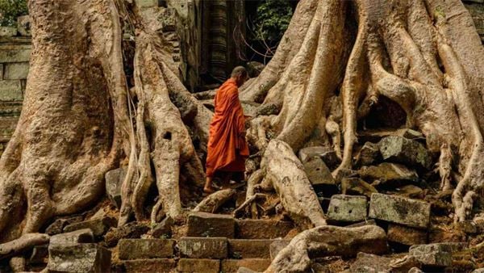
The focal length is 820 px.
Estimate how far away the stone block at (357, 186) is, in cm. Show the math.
Opposite edges: (340, 186), (377, 190)
True size ≈ 36.4 cm
Apparent size = √((377 - 340)² + (190 - 186)²) = 37 px
Distance = focal length · true size / apparent size = 820 · 36.4 / 37 = 806.7 cm
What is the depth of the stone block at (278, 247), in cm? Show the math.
Opposite edges: (289, 240), (270, 259)
True size ≈ 22.5 cm
Apparent size = √((289 - 270)² + (259 - 240)²) = 27 px
Distance = focal length · true size / apparent size = 820 · 22.5 / 27 = 683.3 cm
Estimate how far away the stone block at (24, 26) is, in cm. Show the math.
Opposite edges: (23, 15), (25, 36)
True size ≈ 33.3 cm
Apparent size = √((25 - 23)² + (36 - 15)²) = 21 px
Distance = focal length · true size / apparent size = 820 · 33.3 / 21 = 1300.3 cm
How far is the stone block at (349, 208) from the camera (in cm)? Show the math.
Opposite edges: (327, 207), (368, 210)
True size ≈ 36.5 cm
Apparent size = √((368 - 327)² + (210 - 207)²) = 41 px
Distance = focal length · true size / apparent size = 820 · 36.5 / 41 = 730.0 cm
